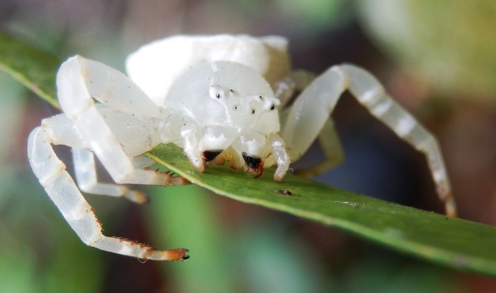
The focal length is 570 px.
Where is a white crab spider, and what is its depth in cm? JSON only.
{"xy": [200, 121], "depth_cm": 2.0}
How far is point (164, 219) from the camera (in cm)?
3.0
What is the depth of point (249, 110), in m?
0.020
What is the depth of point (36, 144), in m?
0.019
